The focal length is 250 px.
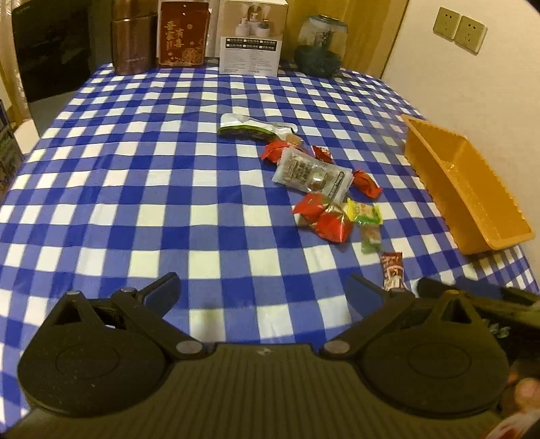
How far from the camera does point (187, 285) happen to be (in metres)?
0.200

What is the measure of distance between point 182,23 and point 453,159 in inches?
25.55

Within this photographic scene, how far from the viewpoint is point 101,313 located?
0.075 meters

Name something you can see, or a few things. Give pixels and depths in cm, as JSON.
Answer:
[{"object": "jar", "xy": [321, 44], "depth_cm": 48.7}, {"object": "counter", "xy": [134, 209], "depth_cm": 23.8}, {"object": "tin", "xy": [132, 44], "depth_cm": 40.3}, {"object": "red box", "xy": [182, 32], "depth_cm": 42.7}, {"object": "white box", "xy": [251, 36], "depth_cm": 43.7}]

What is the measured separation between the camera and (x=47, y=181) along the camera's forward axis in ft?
0.776

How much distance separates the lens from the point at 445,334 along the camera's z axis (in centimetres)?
5.5

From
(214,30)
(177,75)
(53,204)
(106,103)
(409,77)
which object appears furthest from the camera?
(409,77)

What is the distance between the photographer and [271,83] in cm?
49.1

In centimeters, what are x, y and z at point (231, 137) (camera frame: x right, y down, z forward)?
(-4.3, -10.7, 34.5)

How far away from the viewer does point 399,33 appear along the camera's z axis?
0.553 m

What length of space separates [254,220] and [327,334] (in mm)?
132

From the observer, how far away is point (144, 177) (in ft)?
0.884

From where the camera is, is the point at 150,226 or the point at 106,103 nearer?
the point at 150,226

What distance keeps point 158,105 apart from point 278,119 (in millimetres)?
207

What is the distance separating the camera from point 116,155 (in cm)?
28.5

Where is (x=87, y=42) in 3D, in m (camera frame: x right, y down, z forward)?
(-0.528, -0.515, 0.485)

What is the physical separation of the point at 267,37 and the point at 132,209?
0.445m

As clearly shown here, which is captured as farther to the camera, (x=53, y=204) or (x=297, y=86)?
(x=297, y=86)
